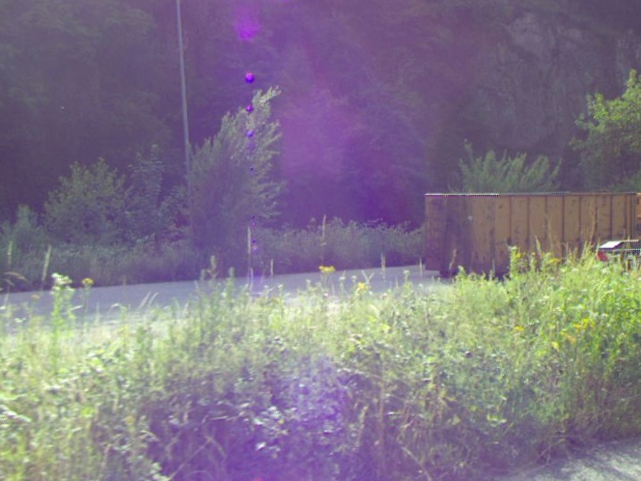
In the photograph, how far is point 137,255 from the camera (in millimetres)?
27882

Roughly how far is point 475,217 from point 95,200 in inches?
593

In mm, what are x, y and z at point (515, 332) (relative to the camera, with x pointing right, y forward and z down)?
(1350, 6855, 607)

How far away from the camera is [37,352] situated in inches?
491

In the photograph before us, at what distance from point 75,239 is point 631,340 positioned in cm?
2534

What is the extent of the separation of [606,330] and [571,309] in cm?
37

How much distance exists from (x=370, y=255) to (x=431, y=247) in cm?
376

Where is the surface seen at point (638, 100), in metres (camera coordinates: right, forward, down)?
(13.72, 42.59, -5.90)

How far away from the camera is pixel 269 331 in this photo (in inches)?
308

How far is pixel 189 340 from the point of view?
13.2 m

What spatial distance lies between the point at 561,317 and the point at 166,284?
1838 cm

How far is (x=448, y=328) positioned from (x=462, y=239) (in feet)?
65.2

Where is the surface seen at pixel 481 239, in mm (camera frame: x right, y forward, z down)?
(4221, 25895, -70)

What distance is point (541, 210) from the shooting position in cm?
2666

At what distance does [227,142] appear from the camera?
26559 mm

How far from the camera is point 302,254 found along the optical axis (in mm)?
29140

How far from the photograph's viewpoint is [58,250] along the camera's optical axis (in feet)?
96.4

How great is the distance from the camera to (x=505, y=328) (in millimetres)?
7157
